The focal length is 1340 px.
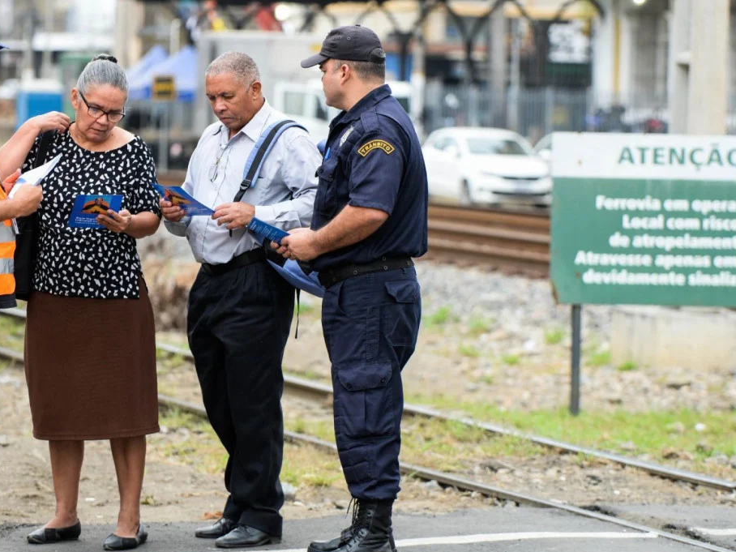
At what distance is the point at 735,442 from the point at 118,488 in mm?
4130

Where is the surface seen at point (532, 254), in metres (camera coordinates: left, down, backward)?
(-2.06, -0.27, -16.85)

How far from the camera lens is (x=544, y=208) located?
25.0m

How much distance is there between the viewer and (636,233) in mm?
9432

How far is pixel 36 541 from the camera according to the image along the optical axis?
18.1ft

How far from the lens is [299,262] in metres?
5.40

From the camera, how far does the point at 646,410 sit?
9.59 metres

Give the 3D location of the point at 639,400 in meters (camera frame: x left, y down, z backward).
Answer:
(-2.00, 0.92, -9.94)

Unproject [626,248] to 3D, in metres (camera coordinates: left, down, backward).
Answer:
(-1.81, -0.19, -9.42)

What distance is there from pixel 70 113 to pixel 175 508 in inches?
1258

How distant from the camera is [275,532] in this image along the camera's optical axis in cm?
567

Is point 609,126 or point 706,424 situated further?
point 609,126

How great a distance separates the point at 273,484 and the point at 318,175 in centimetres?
135

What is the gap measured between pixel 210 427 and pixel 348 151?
3.68 metres

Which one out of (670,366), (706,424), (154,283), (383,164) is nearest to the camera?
(383,164)

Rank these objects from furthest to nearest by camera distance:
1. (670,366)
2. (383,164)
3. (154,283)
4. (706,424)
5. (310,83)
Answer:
(310,83) → (154,283) → (670,366) → (706,424) → (383,164)

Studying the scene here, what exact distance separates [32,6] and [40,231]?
213ft

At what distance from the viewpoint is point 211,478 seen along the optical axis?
23.7 ft

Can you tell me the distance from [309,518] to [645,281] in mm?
4022

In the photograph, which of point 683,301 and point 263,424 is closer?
point 263,424

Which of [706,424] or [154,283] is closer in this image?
[706,424]

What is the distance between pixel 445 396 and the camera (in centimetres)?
989

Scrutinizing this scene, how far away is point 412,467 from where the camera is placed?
7310 millimetres
